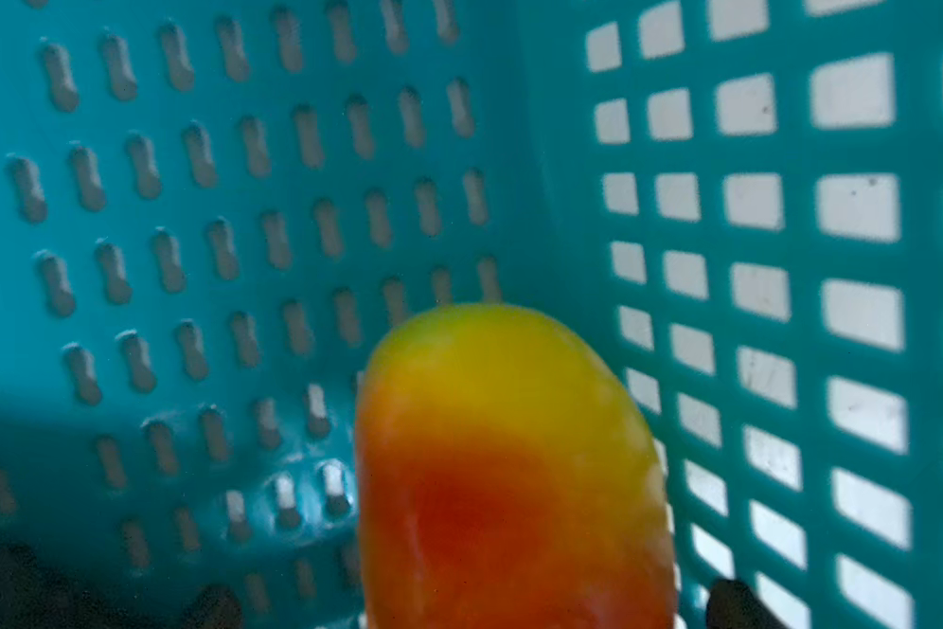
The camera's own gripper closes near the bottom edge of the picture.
Prompt: What's the approach-axis offset to the turquoise perforated basket at [97, 49] from the fingertips? Use centimeters. Number only.
Response: 4.4

Prompt: Does the turquoise perforated basket at [97, 49] lie on the left-hand or right-hand side of the gripper?
Response: left

Prompt: In the hand cam, gripper up or down to aim squarely at the turquoise perforated basket at [97, 49]?
Response: up

